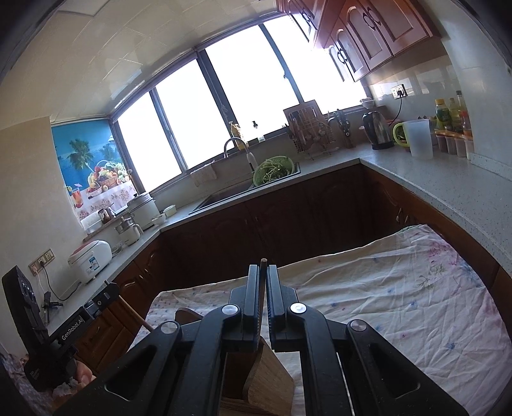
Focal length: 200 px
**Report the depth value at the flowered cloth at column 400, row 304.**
9.5 inches

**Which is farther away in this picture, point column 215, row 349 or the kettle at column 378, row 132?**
the kettle at column 378, row 132

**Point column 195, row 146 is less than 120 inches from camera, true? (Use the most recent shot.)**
yes

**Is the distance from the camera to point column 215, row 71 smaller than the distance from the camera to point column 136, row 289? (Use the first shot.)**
no

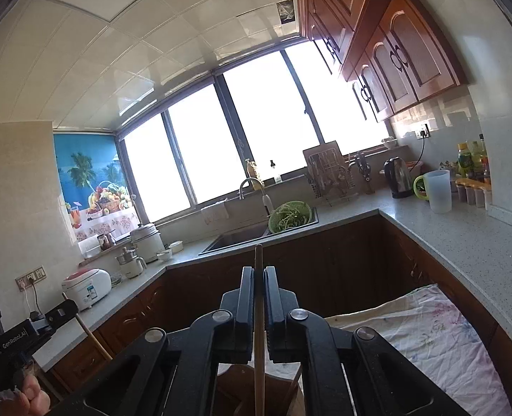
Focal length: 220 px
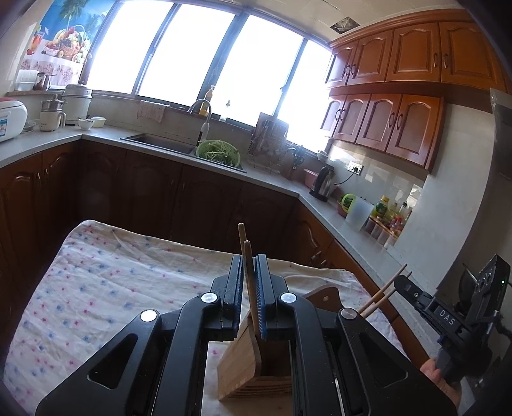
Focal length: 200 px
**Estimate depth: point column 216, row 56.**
53.3 inches

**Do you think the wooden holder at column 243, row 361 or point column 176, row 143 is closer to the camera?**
the wooden holder at column 243, row 361

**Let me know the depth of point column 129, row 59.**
46.6 inches

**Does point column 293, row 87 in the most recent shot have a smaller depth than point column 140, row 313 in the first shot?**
no

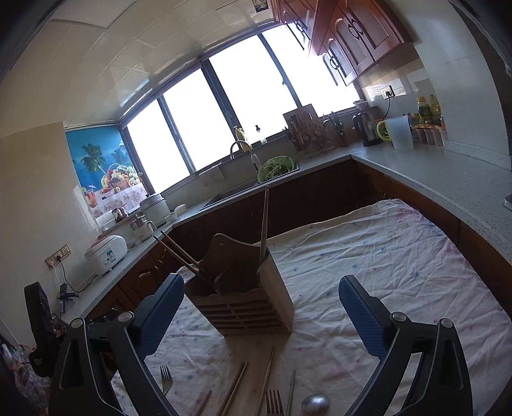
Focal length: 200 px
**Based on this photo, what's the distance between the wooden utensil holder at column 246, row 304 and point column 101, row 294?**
39.4 inches

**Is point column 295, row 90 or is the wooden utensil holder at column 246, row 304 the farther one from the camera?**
point column 295, row 90

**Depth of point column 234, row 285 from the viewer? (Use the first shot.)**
18.2 inches

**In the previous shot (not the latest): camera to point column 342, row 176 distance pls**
63.0 inches

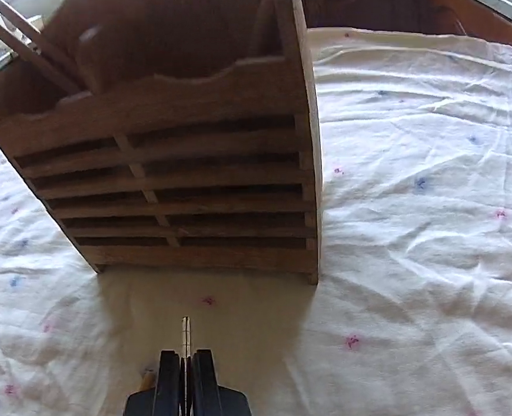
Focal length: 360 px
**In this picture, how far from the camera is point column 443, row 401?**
5.0 inches

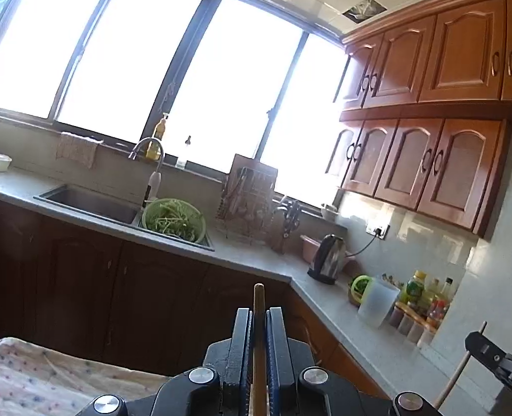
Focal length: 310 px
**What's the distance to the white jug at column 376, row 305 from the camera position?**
41.1 inches

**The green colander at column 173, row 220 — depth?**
54.7 inches

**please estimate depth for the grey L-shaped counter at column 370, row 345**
33.3 inches

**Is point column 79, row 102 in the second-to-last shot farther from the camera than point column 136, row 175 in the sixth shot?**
no

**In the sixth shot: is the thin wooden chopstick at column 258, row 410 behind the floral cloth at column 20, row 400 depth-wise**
no

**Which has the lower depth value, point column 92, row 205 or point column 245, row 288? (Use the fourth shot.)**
point column 245, row 288

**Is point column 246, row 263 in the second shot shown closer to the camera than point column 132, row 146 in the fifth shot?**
no

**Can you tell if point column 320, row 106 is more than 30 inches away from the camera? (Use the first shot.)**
yes

